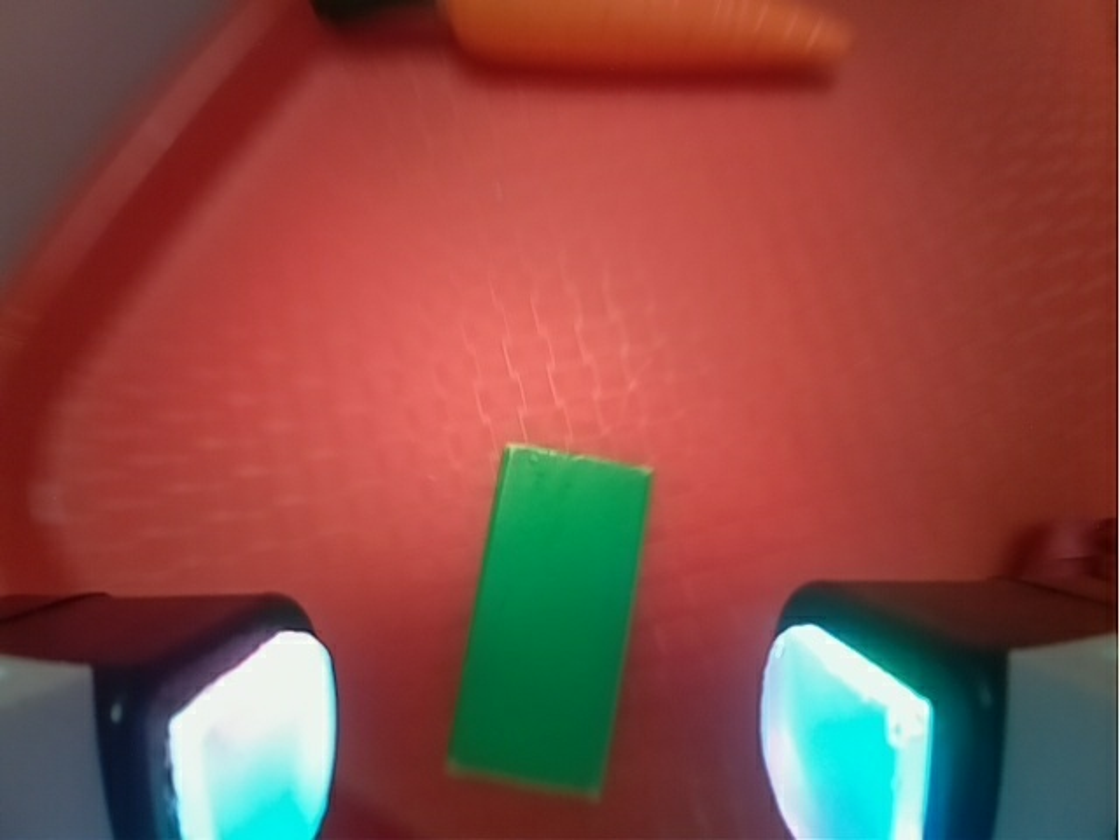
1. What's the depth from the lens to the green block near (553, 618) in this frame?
It's 0.112m away.
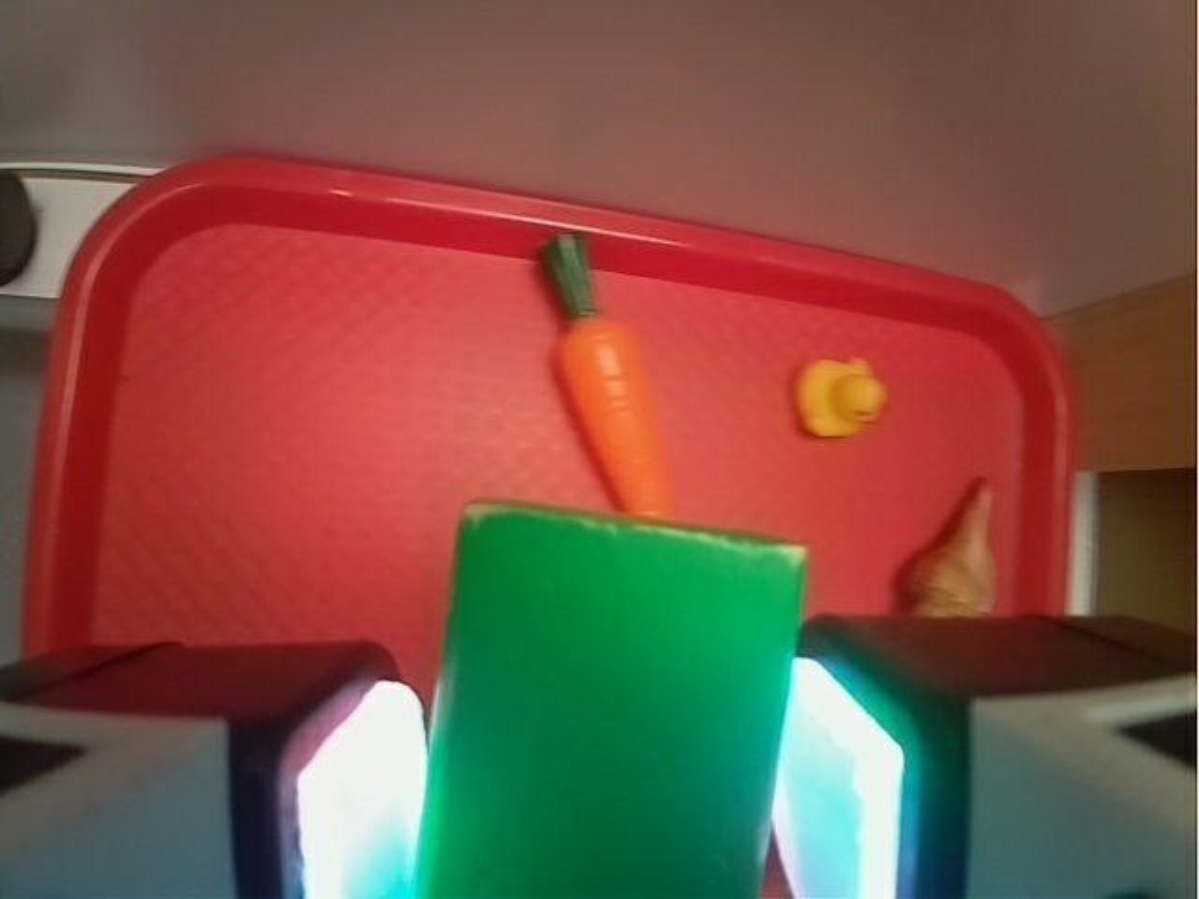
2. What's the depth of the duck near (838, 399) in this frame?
It's 0.254m away.
